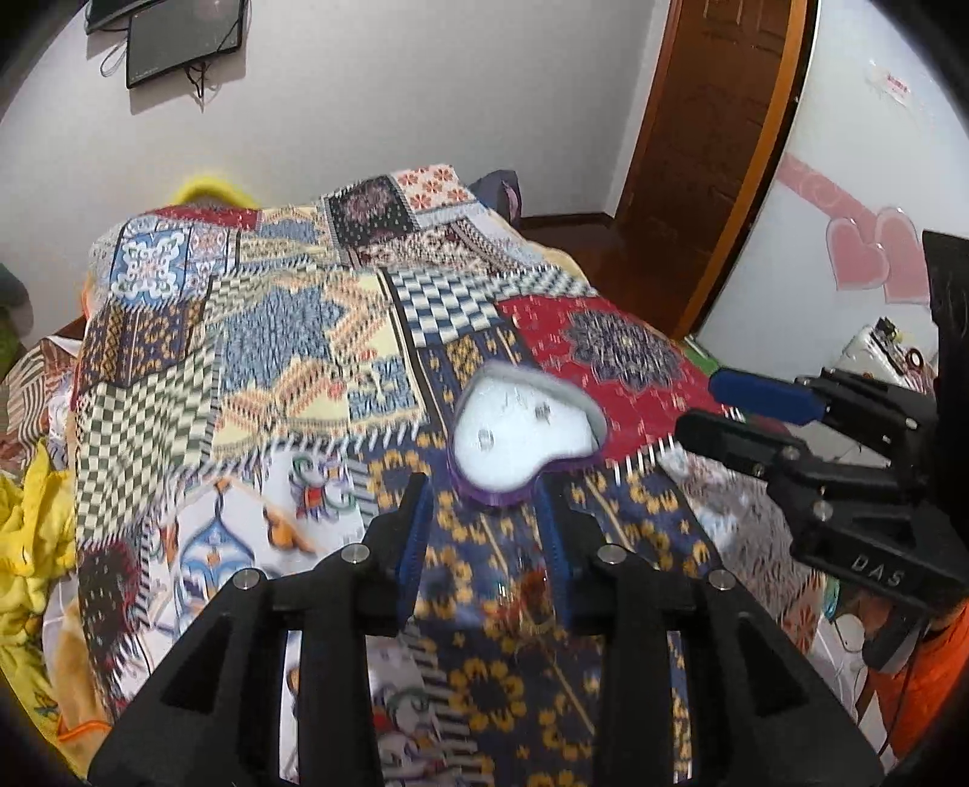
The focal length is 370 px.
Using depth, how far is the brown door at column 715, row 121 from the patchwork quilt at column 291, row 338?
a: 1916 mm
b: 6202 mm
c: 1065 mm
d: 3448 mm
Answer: a
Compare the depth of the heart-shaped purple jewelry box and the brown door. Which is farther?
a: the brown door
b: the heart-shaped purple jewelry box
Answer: a
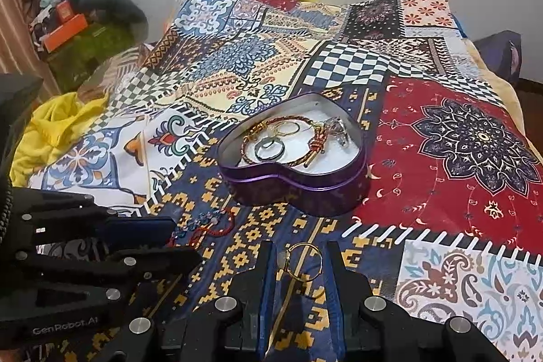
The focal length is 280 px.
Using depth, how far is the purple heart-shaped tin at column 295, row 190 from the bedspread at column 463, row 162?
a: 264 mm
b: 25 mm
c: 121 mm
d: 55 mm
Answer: c
